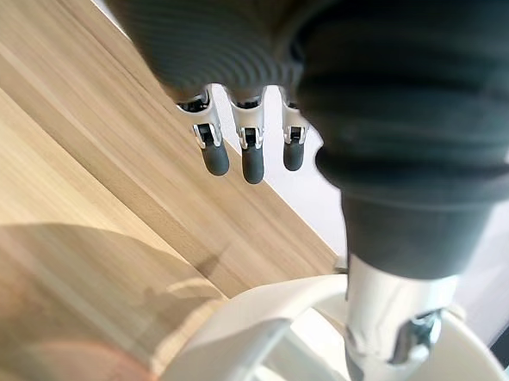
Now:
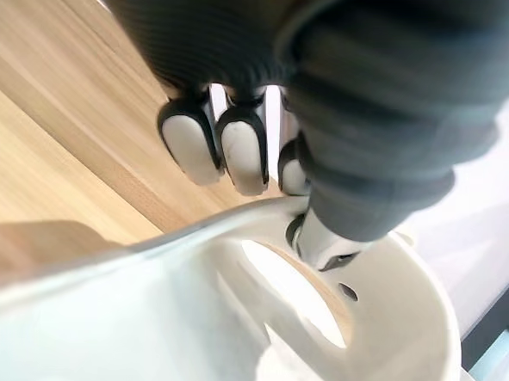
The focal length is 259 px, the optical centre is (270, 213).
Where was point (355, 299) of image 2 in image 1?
hidden
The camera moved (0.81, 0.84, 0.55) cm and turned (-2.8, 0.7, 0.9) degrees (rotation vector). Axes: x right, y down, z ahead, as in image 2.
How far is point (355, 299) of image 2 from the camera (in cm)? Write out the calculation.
Same point in image 1: hidden, so can't triangulate
Depth ≈ 15.9 cm
